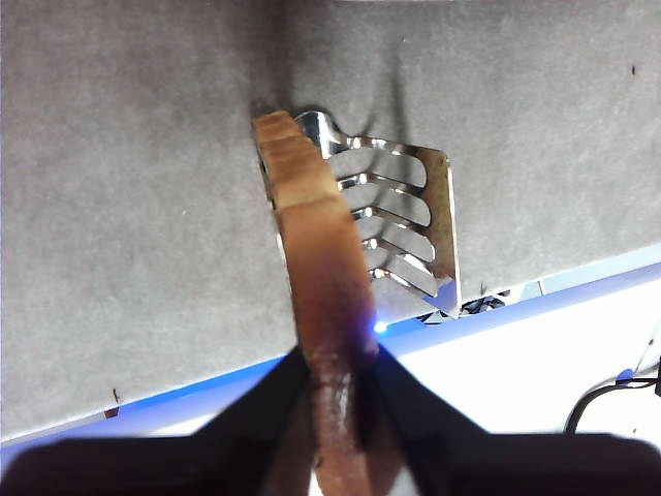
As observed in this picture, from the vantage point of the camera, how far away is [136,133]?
0.656 feet

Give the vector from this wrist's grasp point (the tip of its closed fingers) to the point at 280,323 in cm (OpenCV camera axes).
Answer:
(-3.1, 1.4, 12.3)

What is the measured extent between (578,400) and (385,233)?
23.9cm

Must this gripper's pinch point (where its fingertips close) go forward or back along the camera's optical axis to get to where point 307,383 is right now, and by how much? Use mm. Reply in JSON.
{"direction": "back", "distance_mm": 33}

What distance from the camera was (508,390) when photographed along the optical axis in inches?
13.48

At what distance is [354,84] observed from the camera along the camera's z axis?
0.23 meters

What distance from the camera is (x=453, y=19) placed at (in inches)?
9.25

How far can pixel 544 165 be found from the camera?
0.29m

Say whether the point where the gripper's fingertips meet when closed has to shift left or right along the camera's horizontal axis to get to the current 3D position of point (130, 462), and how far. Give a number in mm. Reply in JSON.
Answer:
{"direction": "left", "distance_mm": 23}

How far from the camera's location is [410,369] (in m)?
0.30

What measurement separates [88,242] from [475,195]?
0.20 metres

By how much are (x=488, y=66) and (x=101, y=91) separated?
188 mm

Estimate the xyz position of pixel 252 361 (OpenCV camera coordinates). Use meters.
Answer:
(-0.047, 0.062, 0.258)

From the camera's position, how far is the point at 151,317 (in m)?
0.23

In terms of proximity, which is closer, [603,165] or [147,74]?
[147,74]

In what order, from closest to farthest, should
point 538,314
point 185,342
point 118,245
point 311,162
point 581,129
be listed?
point 311,162, point 118,245, point 185,342, point 581,129, point 538,314

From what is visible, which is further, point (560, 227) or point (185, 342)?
point (560, 227)

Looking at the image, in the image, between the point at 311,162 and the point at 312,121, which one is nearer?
the point at 311,162

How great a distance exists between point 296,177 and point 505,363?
0.27m

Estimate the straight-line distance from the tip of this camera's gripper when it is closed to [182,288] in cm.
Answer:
12.4

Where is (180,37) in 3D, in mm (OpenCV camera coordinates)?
(-65, -87, 194)

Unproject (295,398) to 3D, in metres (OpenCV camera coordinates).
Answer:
(-0.008, 0.029, 0.091)

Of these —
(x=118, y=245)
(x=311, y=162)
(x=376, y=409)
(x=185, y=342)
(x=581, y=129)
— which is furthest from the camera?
(x=581, y=129)

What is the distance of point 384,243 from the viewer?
262 mm

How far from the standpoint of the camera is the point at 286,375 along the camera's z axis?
0.10 m

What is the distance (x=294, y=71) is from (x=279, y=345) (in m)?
0.14

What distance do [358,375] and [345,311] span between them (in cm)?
1.5
